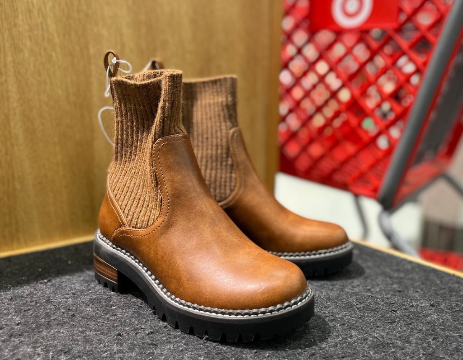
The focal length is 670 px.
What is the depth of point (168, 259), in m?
0.595
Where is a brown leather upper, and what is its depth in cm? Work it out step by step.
Location: (199, 241)
Opposite edges: (108, 191), (271, 305)
Apparent size = sqrt((271 - 108)**2 + (305 - 191)**2) = 199 px
Physical size ~ 17.9 cm
Distance = focal length * physical size / apparent size = 670 * 17.9 / 199 = 60.3 cm
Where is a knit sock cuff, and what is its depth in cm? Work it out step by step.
Location: (212, 130)
Opposite edges: (206, 78), (219, 201)
Apparent size = sqrt((219 - 206)**2 + (201 - 78)**2) = 124 px
Physical size ~ 13.4 cm
Distance = focal length * physical size / apparent size = 670 * 13.4 / 124 = 72.4 cm
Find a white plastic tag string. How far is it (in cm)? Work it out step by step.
Location: (109, 74)
Opposite edges: (106, 139), (115, 54)
Apparent size = sqrt((115 - 106)**2 + (139 - 54)**2) = 85 px
Physical size ~ 8.4 cm
Distance = focal length * physical size / apparent size = 670 * 8.4 / 85 = 66.2 cm
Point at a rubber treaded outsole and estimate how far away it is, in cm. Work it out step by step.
Location: (193, 313)
Opposite edges: (95, 270), (301, 325)
Apparent size = sqrt((301 - 95)**2 + (325 - 270)**2) = 213 px
Physical size ~ 18.1 cm
Distance = focal length * physical size / apparent size = 670 * 18.1 / 213 = 56.9 cm
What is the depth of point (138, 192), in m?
0.630
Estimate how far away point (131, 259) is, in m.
0.633
